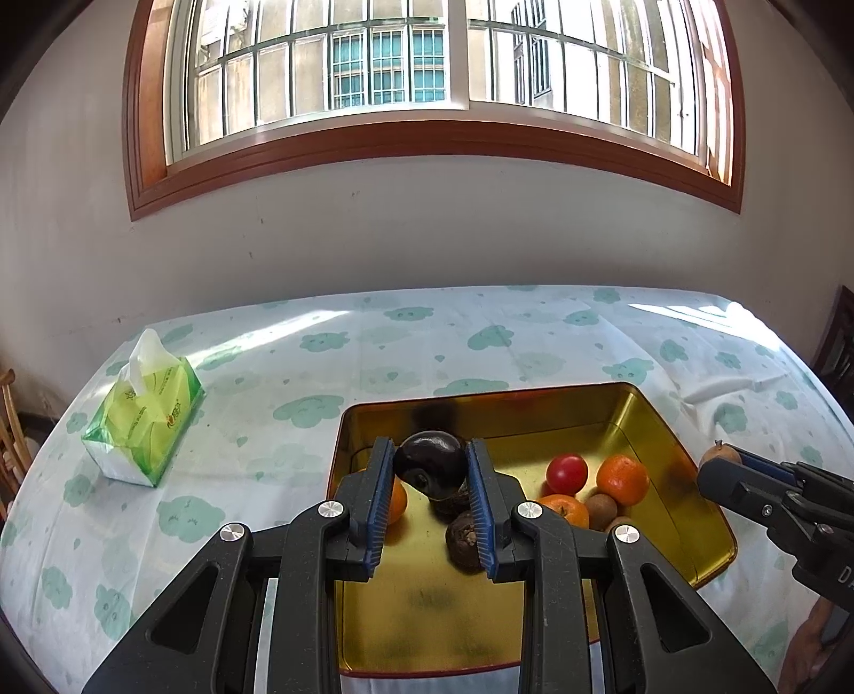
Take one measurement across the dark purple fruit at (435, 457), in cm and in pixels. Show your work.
Physical size ≈ 2.4 cm
Edges: (415, 488), (452, 434)
Size in the image = √((452 − 415)² + (488 − 434)²) = 65 px
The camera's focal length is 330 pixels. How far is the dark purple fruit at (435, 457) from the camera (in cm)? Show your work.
Distance from the camera = focal length × physical size ÷ size in the image = 330 × 2.4 ÷ 65 = 12.2 cm
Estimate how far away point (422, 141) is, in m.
0.478
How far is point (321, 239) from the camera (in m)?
0.572
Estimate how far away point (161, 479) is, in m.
0.209
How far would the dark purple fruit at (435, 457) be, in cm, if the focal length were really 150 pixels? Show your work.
Distance from the camera = focal length × physical size ÷ size in the image = 150 × 2.4 ÷ 65 = 5.5 cm
